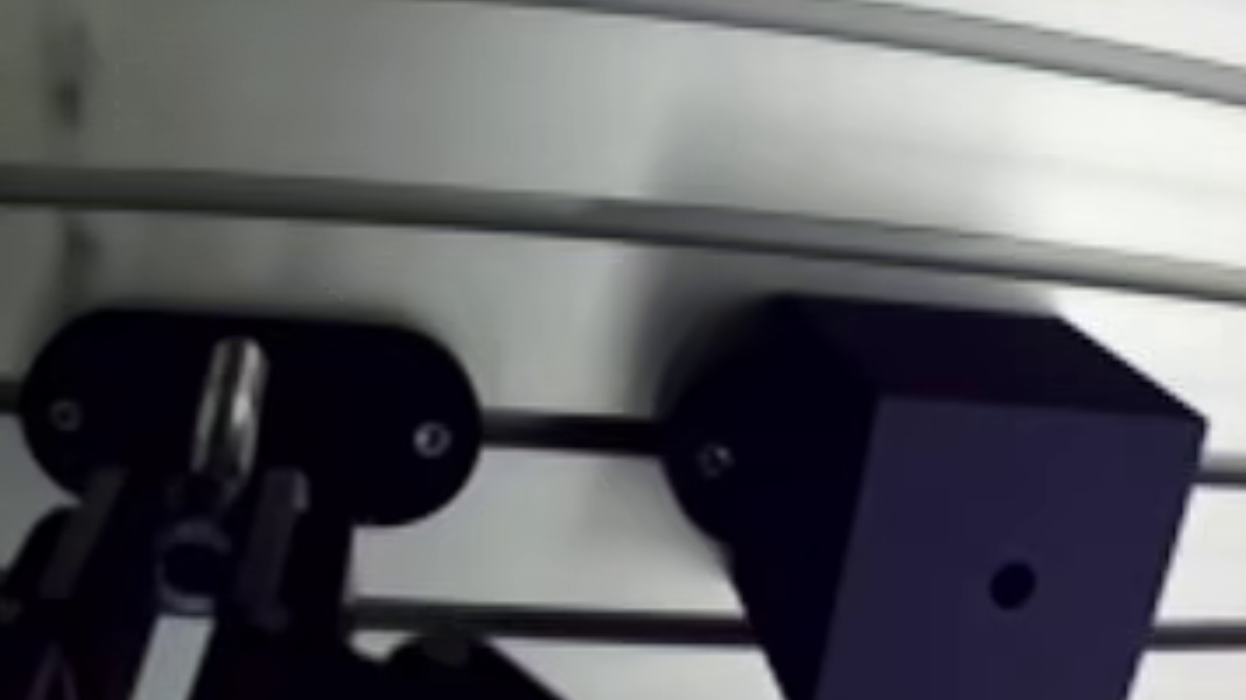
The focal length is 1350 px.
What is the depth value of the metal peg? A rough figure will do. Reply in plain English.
About 7 in.
